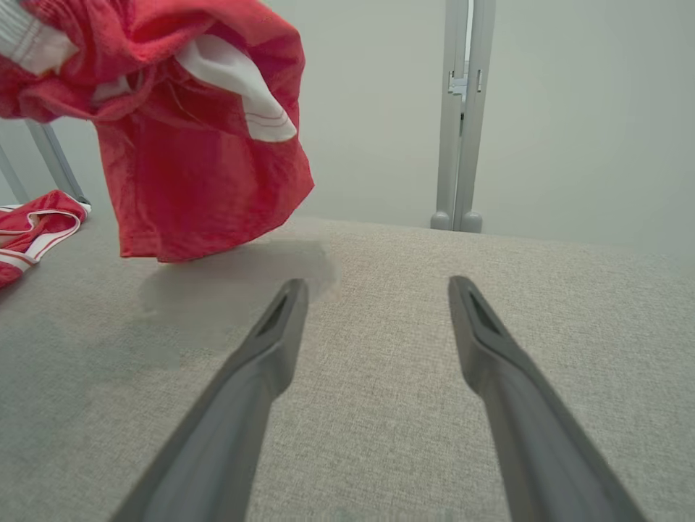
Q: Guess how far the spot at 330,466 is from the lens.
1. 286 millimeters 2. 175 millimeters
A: 2.
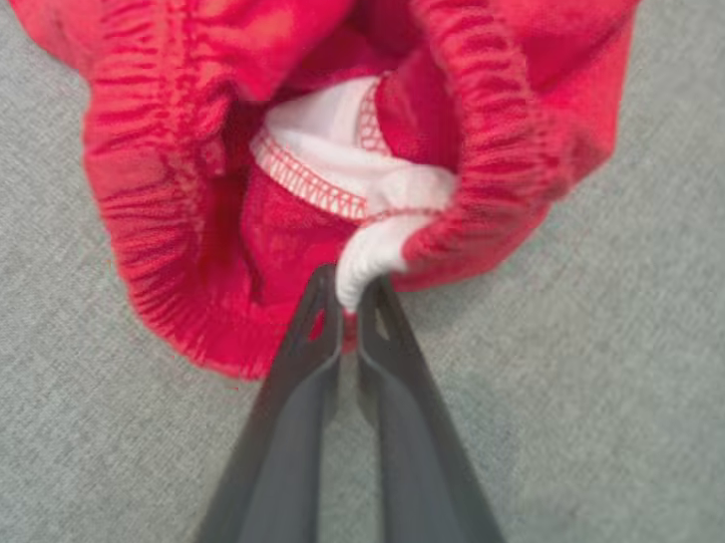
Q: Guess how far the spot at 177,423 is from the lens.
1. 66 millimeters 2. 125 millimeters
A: 2.
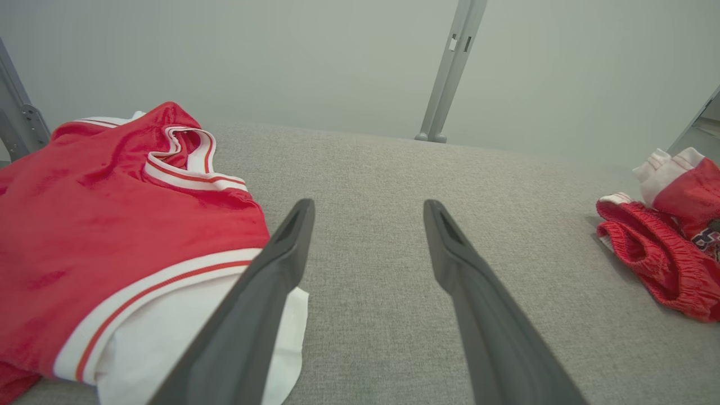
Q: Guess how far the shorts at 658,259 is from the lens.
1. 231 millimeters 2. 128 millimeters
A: 1.
